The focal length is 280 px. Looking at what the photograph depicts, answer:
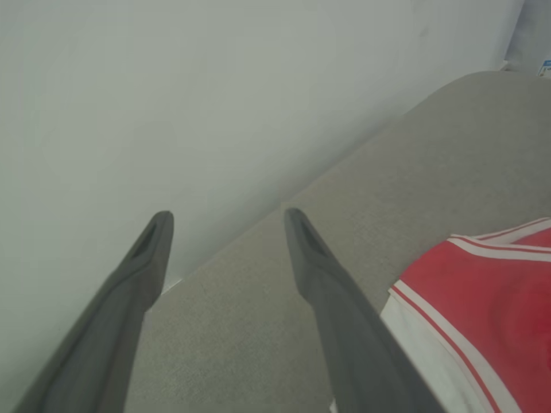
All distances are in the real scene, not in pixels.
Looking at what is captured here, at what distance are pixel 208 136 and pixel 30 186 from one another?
0.242 m

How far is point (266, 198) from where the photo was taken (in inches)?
22.31

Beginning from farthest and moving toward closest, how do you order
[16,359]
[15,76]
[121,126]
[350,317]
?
[16,359] → [121,126] → [15,76] → [350,317]

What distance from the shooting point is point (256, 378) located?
0.841ft

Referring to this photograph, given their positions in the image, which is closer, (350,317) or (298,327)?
(350,317)

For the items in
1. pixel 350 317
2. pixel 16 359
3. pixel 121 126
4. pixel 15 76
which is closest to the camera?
pixel 350 317

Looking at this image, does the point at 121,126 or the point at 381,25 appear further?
the point at 381,25

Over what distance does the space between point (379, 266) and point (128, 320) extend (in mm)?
287

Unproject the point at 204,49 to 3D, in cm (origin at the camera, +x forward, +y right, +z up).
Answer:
(34.1, -9.0, 20.1)

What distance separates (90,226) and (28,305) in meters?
0.181

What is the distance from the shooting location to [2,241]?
0.329 metres

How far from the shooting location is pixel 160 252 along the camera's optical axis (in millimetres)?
87

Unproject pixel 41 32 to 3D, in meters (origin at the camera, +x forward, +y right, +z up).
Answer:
(0.242, -0.233, 0.175)

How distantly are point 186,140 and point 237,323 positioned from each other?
26.0cm

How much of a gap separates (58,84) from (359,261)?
1.258 ft

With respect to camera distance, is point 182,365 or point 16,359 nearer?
point 182,365

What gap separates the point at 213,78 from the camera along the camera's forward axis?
370 millimetres

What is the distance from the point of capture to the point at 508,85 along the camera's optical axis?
0.517 m

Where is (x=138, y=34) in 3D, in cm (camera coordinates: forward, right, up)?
(29.1, -15.4, 19.5)

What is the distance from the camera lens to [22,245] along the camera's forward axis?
34.9cm

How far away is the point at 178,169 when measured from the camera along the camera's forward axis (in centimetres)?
41.9

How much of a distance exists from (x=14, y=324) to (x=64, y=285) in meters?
0.104

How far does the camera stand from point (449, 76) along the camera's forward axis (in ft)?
2.201
